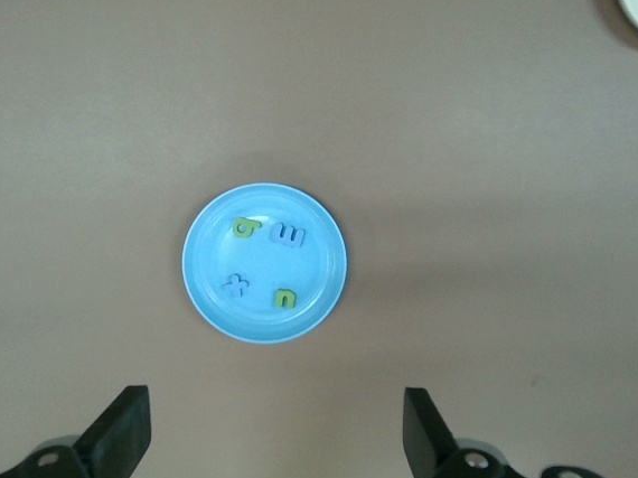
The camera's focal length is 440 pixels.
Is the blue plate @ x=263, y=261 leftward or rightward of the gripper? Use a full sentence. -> To reach the blue plate @ x=263, y=261, the hand has to go left.
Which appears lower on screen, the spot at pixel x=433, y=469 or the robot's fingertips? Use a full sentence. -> In the image, the spot at pixel x=433, y=469 appears lower than the robot's fingertips.
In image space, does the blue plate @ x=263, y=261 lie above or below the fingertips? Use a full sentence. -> In the shot, the blue plate @ x=263, y=261 is above the fingertips.
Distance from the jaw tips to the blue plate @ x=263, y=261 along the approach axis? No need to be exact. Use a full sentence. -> In the gripper's forward direction, the gap from the tips to the blue plate @ x=263, y=261 measures 39cm.
